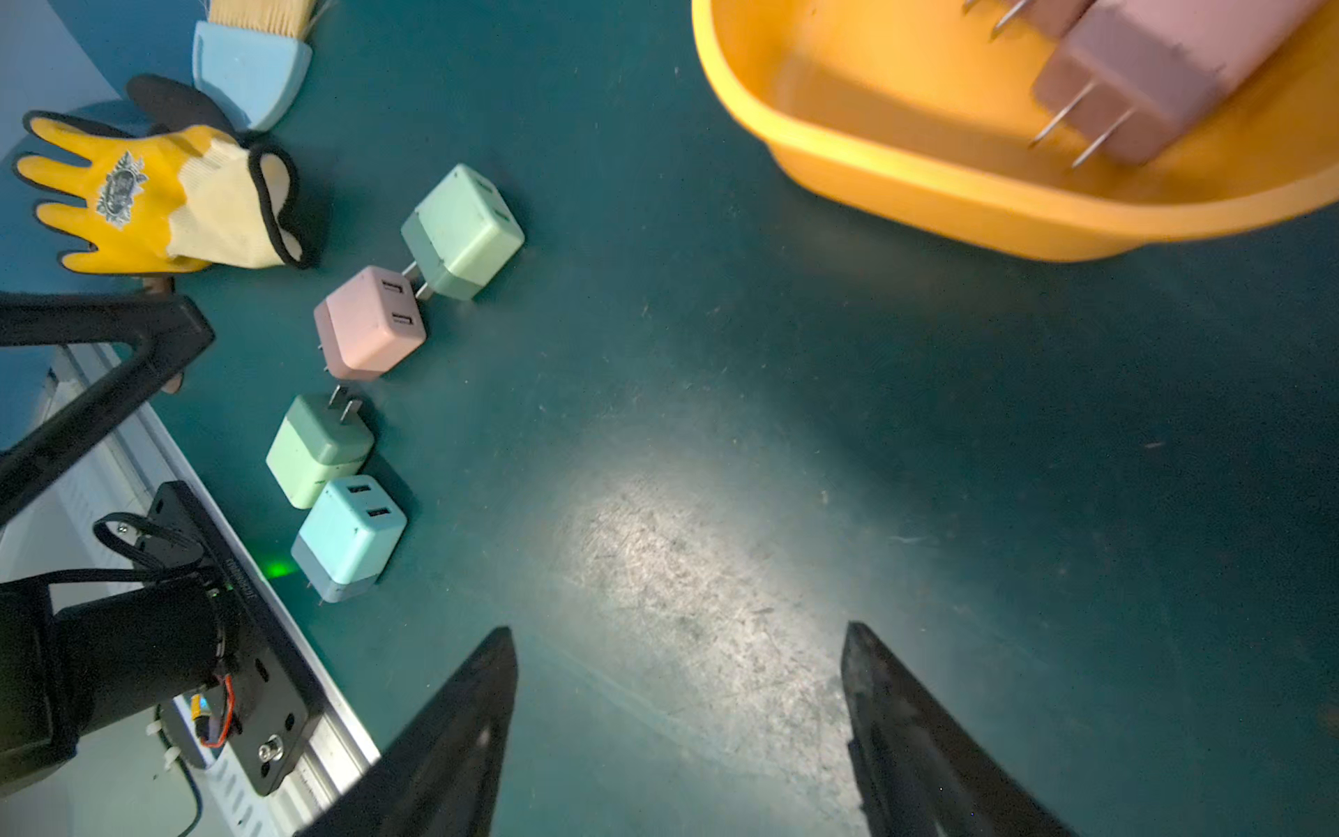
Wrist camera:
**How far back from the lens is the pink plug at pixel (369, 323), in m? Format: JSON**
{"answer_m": 0.237}

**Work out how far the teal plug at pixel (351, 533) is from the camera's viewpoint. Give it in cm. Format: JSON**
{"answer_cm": 23.4}

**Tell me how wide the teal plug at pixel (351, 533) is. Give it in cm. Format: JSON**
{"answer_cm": 4.7}

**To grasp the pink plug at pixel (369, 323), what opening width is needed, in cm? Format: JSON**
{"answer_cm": 5.2}

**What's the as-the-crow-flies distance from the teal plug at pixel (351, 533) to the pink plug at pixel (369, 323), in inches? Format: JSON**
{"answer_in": 3.9}

